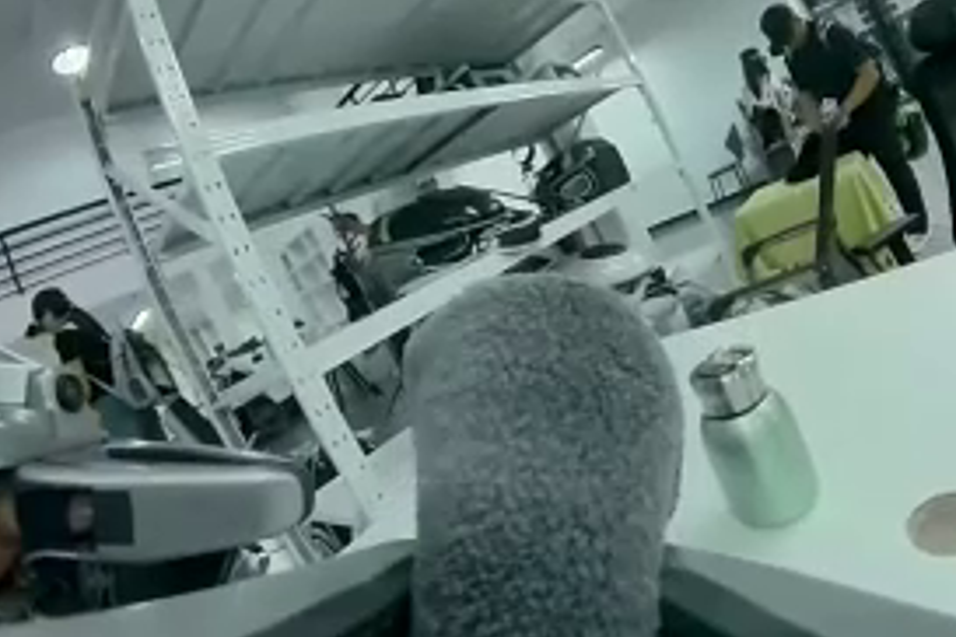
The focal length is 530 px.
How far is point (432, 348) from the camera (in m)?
0.091
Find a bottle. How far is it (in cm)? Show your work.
Position in the image: (754, 442)
Endpoints: (707, 457), (794, 418)
Span in the image = √((794 - 707)² + (457 - 418)²) = 95 px
Physical span ≈ 7.0 cm
Distance from the camera = focal length · physical span / span in the image = 530 · 7.0 / 95 = 39.1 cm
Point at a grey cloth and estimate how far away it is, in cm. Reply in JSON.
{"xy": [544, 407], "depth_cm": 7.6}
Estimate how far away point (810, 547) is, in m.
0.326
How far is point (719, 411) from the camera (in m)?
0.368
